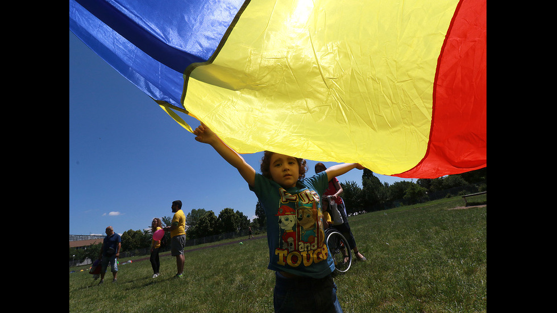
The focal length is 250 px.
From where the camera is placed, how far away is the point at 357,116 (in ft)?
4.82

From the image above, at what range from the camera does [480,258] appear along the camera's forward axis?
12.1ft

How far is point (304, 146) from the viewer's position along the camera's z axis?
1512 millimetres

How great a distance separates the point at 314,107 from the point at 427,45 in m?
0.70

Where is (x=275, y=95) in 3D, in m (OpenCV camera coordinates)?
(-0.02, -0.36, 1.48)

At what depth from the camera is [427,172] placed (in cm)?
182

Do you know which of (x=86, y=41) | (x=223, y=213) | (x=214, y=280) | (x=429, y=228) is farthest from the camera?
(x=223, y=213)

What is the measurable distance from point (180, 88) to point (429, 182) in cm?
6887

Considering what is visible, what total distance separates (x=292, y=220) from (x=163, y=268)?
9563mm

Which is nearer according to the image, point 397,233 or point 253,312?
point 253,312

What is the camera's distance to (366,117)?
147 cm

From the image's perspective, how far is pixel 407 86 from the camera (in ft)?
4.69

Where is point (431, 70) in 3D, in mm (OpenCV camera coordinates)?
(872, -494, 1419)

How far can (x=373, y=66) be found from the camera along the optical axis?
1.39 metres

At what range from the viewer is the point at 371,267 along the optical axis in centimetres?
429

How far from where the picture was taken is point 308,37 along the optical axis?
54.7 inches

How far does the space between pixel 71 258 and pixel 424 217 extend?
65.8 meters

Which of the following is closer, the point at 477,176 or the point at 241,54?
the point at 241,54

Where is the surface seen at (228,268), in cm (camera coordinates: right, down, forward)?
(-142, 322, 711)

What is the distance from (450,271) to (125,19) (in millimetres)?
4349

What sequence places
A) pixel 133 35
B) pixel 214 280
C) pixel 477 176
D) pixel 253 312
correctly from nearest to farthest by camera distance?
pixel 133 35, pixel 253 312, pixel 214 280, pixel 477 176

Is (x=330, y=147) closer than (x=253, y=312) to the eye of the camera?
Yes

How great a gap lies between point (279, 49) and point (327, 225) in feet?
12.8
